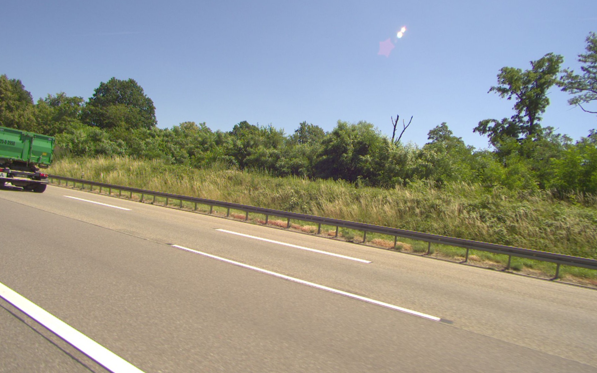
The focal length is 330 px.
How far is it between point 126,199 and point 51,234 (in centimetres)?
1687

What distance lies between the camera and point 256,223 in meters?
16.7

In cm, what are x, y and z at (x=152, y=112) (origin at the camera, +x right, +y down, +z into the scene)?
(-3376, -1632, 7600)

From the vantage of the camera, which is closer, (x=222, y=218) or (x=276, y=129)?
(x=222, y=218)

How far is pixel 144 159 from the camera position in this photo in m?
35.9

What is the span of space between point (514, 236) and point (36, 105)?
9309cm

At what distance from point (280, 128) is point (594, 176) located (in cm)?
2543

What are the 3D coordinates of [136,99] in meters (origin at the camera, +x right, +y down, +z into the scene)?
(-34.83, -17.89, 70.78)

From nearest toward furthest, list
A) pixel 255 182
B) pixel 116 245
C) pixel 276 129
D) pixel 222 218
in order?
1. pixel 116 245
2. pixel 222 218
3. pixel 255 182
4. pixel 276 129

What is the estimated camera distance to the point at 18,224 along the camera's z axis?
820 cm

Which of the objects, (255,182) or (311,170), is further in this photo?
(311,170)

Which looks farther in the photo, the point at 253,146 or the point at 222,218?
the point at 253,146

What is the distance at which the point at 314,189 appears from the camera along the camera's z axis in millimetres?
19846

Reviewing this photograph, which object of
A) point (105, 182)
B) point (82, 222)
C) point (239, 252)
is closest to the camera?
point (239, 252)

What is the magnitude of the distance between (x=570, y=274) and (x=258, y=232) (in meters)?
11.2

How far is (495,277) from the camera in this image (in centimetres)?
971

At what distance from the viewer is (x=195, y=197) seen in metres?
22.2

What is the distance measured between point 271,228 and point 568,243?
40.0ft

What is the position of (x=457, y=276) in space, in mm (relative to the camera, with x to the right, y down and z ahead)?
(4412, 2390, 8942)

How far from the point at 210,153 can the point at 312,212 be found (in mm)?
27963

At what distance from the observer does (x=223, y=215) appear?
1872 centimetres

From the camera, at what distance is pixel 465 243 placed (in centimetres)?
1202

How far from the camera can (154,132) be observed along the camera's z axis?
135ft
